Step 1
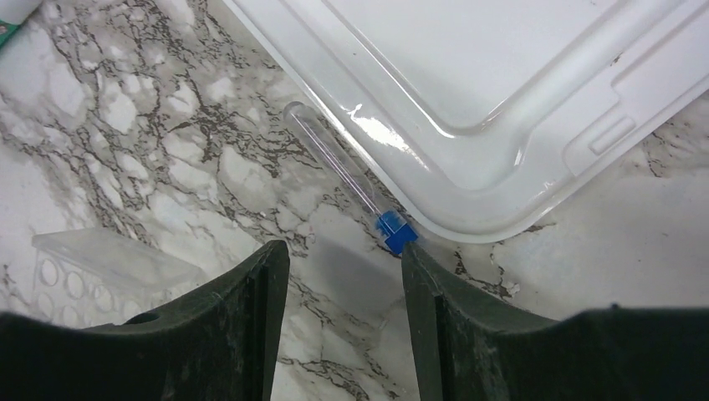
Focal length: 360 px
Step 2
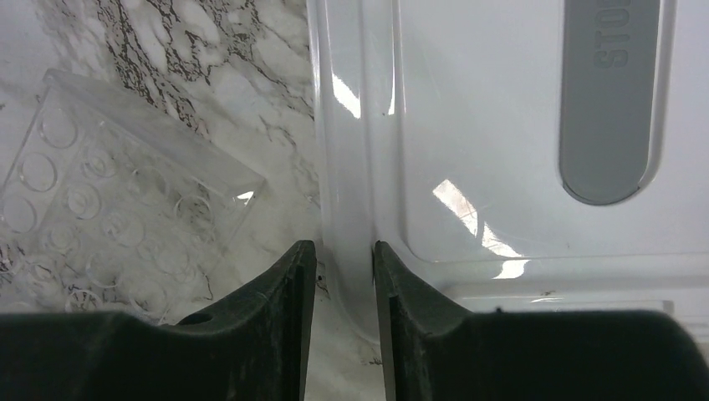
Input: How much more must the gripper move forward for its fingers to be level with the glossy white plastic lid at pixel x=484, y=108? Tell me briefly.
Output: It's 42 mm.
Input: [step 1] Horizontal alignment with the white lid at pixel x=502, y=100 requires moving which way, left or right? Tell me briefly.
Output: That's right.
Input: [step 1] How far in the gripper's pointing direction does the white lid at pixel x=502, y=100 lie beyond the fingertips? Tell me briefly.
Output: Roughly 34 mm ahead of the tips.
